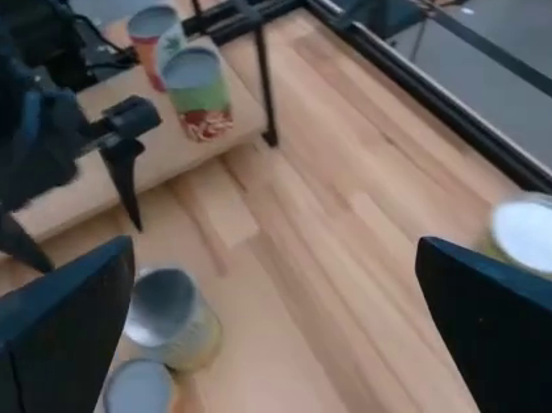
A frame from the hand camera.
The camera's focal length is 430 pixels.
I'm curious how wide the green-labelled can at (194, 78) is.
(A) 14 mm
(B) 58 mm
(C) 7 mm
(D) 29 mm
(B)

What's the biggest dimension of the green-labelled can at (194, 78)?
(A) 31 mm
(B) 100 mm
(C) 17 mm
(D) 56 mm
(B)

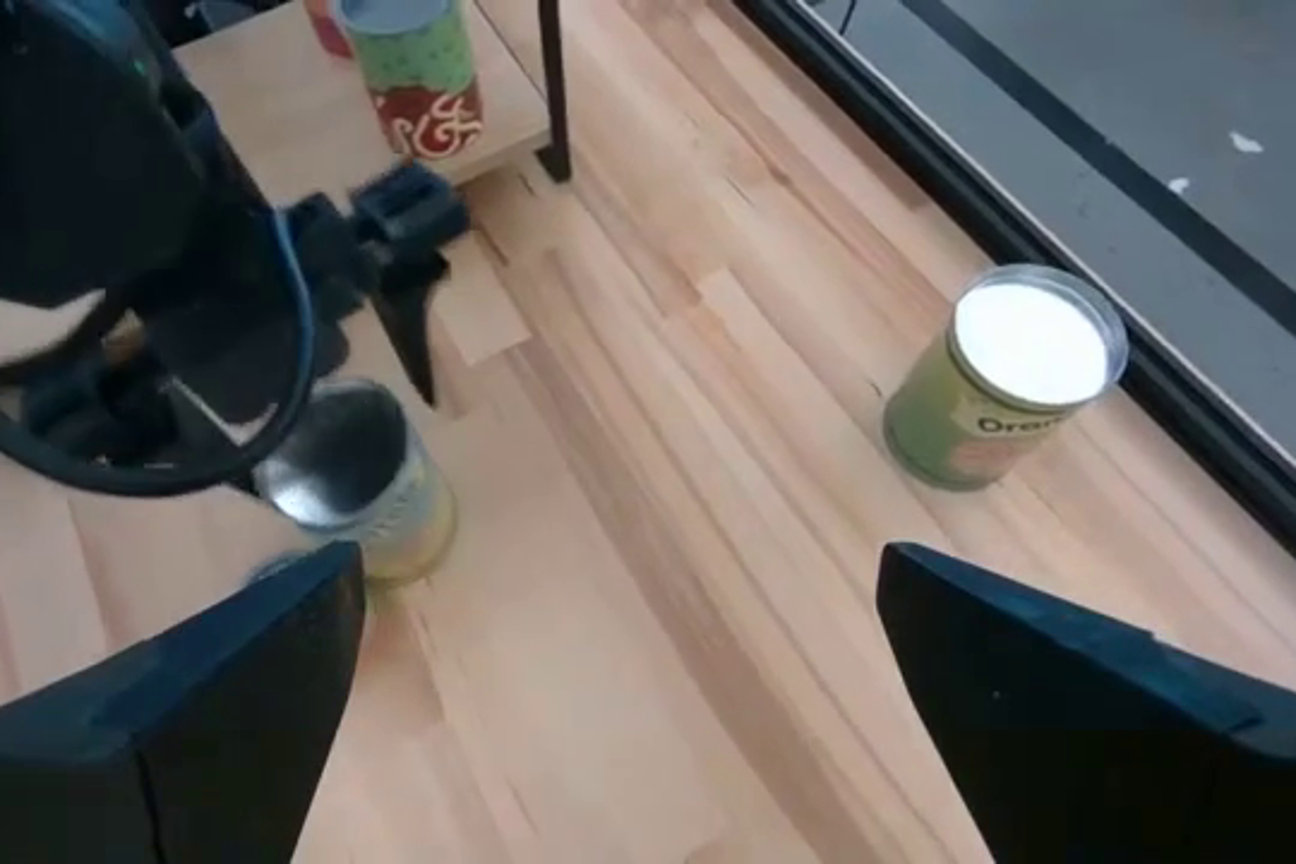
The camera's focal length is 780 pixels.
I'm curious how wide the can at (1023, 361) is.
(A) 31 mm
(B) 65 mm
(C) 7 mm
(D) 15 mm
(B)

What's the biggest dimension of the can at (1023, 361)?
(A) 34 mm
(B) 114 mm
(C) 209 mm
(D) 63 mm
(B)

